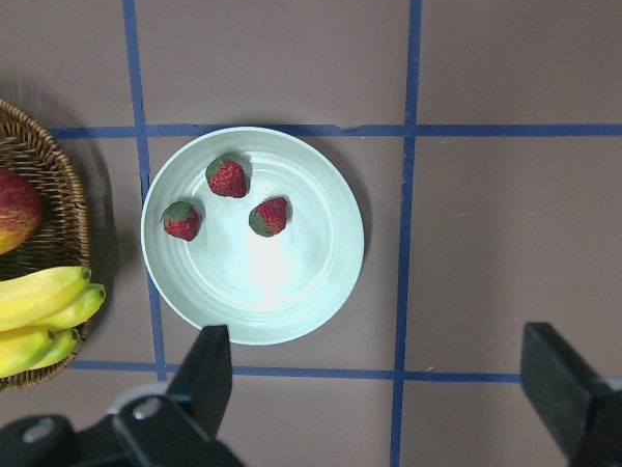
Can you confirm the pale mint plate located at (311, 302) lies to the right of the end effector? No.
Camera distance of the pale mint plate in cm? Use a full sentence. The camera sees the pale mint plate at a depth of 45.3 centimeters.
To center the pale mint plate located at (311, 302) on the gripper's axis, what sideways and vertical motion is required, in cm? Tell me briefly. Go 4.5 centimeters to the left and 10.1 centimeters down.
